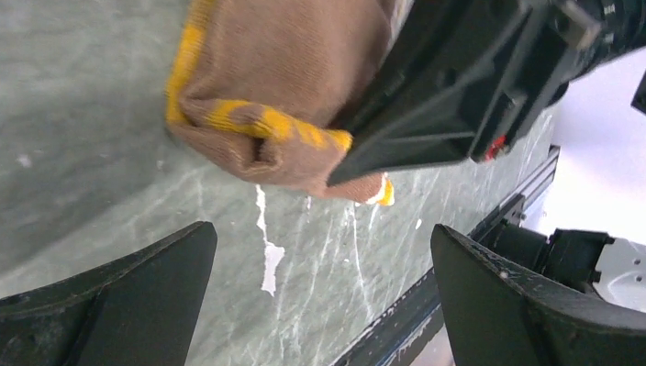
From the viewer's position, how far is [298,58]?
181mm

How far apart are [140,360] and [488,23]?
0.515 feet

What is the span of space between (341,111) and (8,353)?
0.567 ft

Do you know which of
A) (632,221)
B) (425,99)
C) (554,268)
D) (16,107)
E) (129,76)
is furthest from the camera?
(632,221)

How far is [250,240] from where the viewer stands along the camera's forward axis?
0.222 metres

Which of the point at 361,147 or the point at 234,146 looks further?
the point at 361,147

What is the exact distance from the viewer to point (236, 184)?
20.5cm

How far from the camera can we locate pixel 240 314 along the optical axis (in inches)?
9.22

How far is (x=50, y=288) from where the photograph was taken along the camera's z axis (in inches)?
3.41

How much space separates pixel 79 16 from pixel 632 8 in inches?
9.07

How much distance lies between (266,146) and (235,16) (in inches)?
2.09

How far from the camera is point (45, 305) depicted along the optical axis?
0.238ft

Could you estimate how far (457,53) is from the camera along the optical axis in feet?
0.526

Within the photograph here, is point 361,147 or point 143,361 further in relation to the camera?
point 361,147

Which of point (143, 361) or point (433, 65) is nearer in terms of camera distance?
point (143, 361)

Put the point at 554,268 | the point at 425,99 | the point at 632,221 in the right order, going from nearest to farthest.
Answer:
the point at 425,99, the point at 554,268, the point at 632,221

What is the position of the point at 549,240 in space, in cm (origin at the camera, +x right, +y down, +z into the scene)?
(28.5, 7.3, 48.6)

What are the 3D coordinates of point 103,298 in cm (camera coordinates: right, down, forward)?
(-4.4, 2.3, 8.1)

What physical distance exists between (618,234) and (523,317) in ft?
2.613

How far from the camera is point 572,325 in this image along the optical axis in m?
0.059

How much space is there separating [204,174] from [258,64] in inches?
2.26

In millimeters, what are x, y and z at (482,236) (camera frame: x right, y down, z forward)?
(209, 70, 510)

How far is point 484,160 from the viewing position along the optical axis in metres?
0.210
